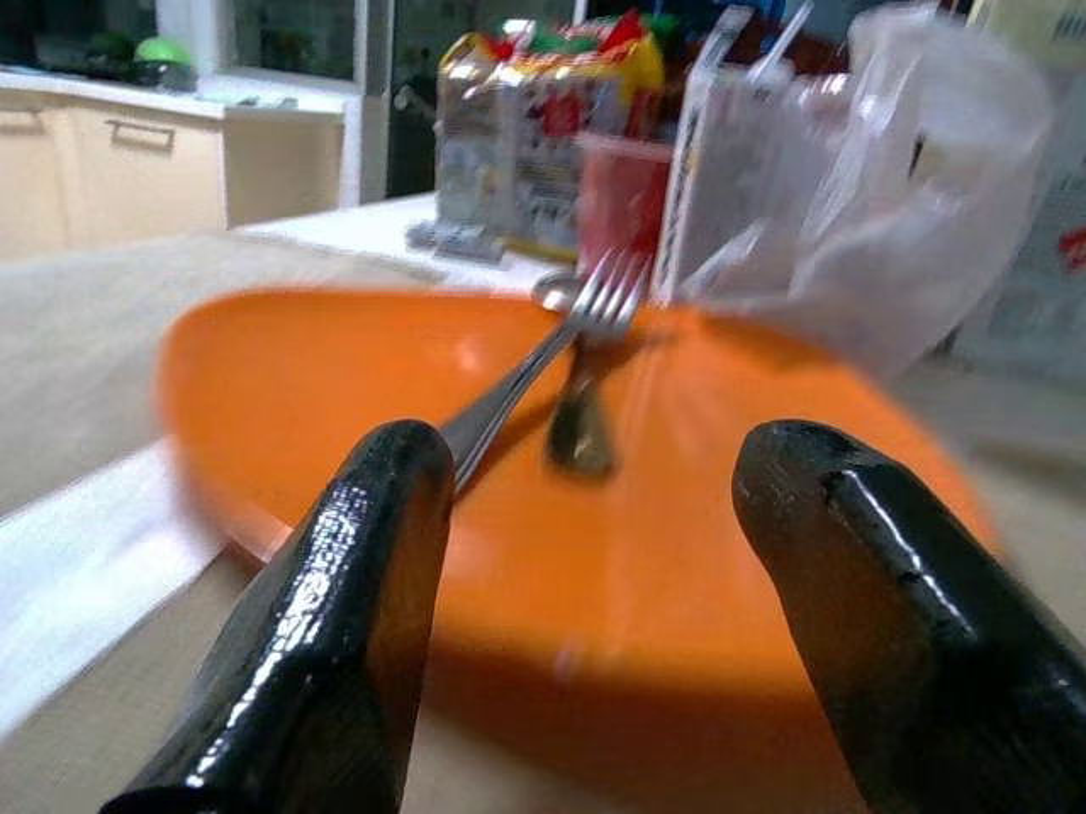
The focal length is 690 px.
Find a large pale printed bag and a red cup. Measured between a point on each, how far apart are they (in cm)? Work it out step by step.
Large pale printed bag: pixel (873, 241), depth ≈ 26.2 cm
Red cup: pixel (623, 177), depth ≈ 36.4 cm
Difference across the image ≈ 10.0 cm
Depth difference = 36.4 − 26.2 = 10.2 cm
Distance = √(difference across the image² + depth difference²) = √(10.0² + 10.2²) = 14.3 cm
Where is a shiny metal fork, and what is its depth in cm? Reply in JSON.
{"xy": [604, 306], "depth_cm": 29.6}
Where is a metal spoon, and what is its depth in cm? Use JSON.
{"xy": [579, 440], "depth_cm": 20.5}
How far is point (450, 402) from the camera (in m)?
0.218
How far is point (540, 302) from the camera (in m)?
0.308
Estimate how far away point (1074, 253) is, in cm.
32.1
